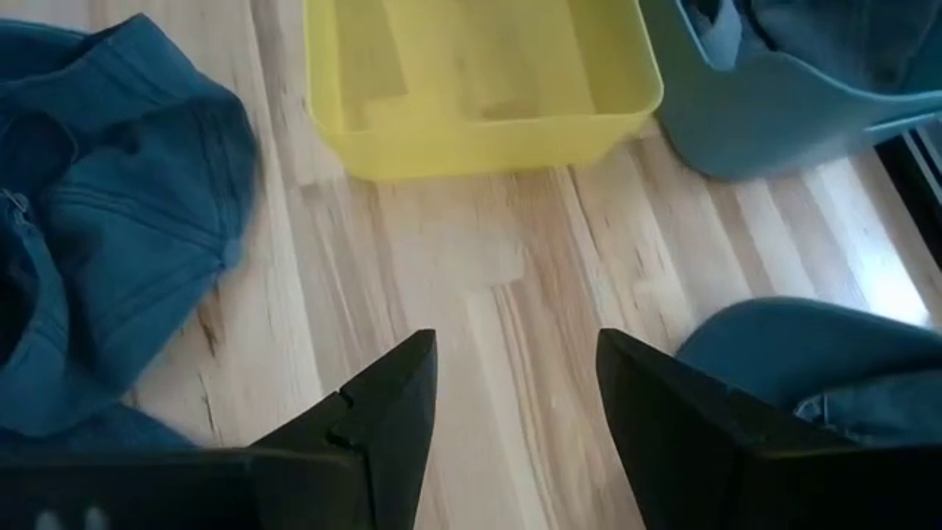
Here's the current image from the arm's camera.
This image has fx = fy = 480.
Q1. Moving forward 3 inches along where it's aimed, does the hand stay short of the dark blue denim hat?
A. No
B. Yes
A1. B

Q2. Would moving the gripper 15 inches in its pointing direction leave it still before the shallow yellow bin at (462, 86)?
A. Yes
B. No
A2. B

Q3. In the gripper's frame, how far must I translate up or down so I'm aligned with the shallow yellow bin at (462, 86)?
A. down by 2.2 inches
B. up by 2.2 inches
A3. B

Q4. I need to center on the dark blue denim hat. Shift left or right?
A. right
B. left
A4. B

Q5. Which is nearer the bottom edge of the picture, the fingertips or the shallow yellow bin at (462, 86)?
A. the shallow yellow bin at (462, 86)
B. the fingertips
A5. B

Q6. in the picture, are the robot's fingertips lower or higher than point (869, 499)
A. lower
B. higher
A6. B

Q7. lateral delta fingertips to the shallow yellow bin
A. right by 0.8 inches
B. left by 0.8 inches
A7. B

